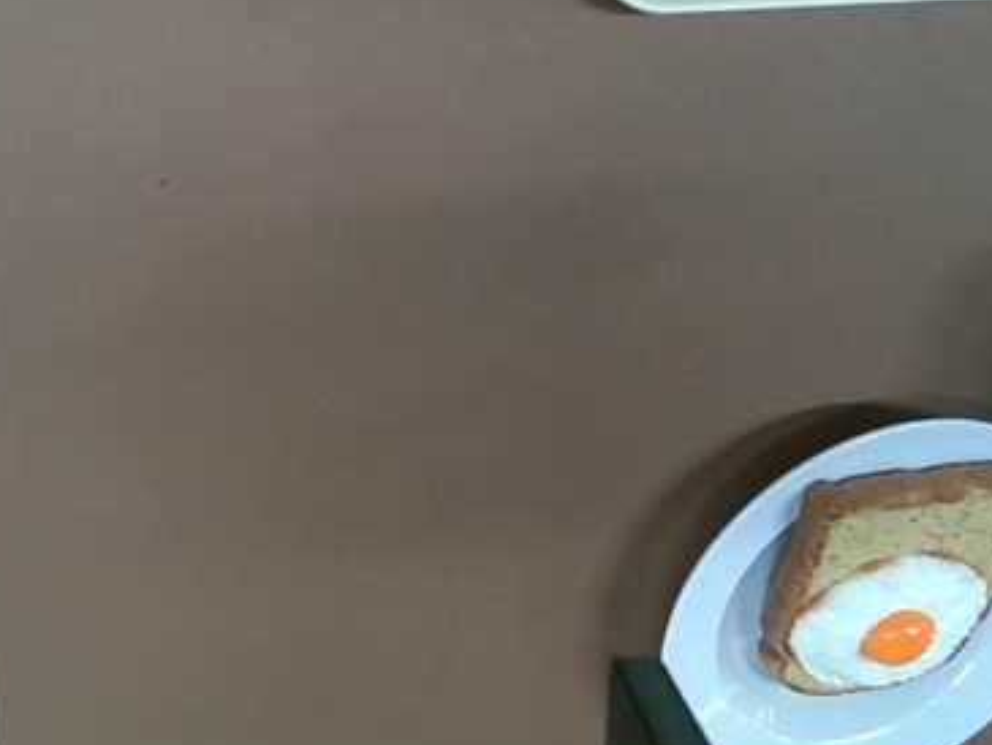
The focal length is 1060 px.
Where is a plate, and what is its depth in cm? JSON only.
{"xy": [770, 732], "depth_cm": 52.2}
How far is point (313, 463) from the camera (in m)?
0.45
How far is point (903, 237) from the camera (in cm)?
45.3
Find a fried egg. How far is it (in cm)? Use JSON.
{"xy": [895, 618], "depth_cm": 48.1}
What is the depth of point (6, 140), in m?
0.37
